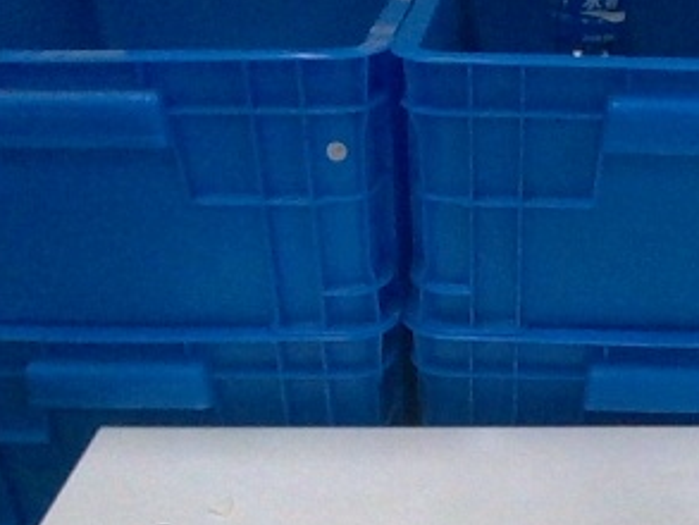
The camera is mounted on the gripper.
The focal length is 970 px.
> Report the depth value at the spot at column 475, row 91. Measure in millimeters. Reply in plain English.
Measured from the camera, the spot at column 475, row 91 is 483 millimeters away.
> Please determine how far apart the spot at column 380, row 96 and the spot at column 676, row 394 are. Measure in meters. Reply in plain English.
In the real scene, the spot at column 380, row 96 and the spot at column 676, row 394 are separated by 0.233 meters, point to point.
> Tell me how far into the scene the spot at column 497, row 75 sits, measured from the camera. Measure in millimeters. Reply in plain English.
From the lens, the spot at column 497, row 75 is about 478 millimeters away.
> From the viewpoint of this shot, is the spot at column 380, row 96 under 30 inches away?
yes
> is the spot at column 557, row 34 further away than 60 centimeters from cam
yes
